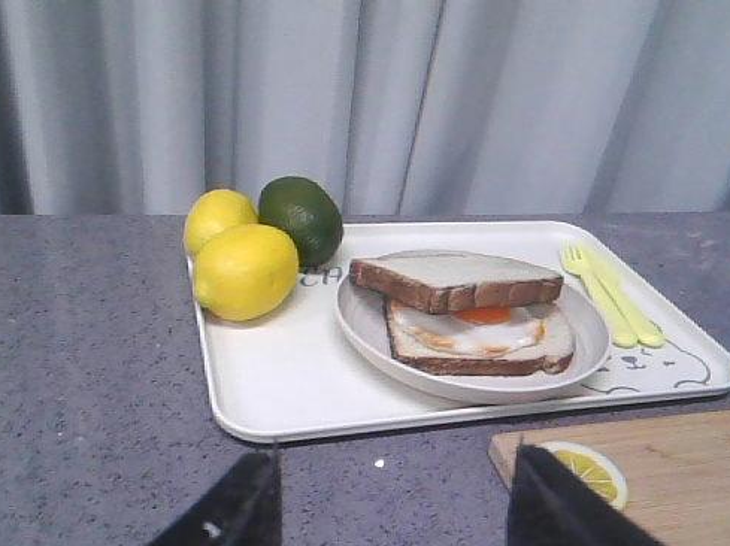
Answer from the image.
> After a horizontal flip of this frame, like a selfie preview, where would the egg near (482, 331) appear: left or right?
left
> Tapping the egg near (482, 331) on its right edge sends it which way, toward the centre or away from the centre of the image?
toward the centre
